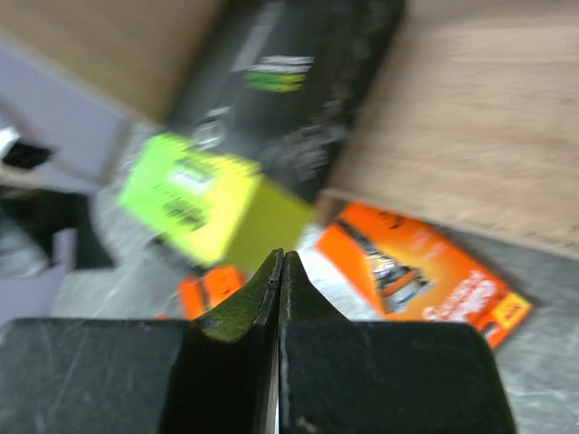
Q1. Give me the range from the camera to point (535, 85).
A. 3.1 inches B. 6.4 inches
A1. B. 6.4 inches

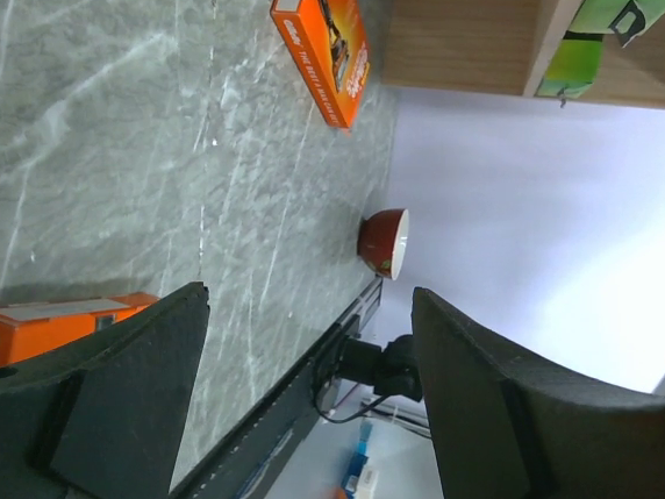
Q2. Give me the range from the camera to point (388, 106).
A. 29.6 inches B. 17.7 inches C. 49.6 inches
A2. A. 29.6 inches

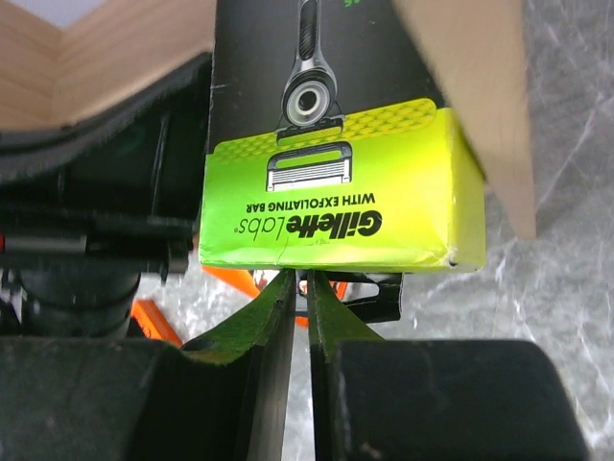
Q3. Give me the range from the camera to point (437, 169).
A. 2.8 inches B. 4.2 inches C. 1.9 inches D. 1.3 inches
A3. B. 4.2 inches

